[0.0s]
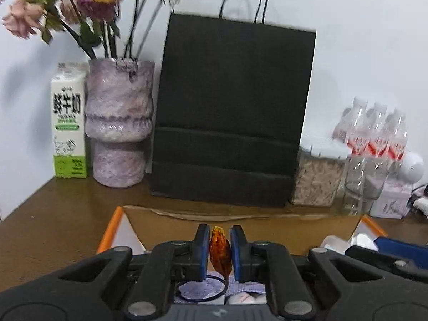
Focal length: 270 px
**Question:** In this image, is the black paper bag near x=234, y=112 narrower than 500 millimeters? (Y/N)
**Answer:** Y

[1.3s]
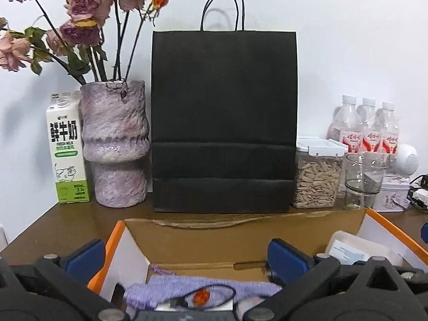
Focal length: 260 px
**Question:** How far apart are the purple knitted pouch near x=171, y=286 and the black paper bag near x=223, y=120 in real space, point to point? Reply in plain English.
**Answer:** Around 291 millimeters.

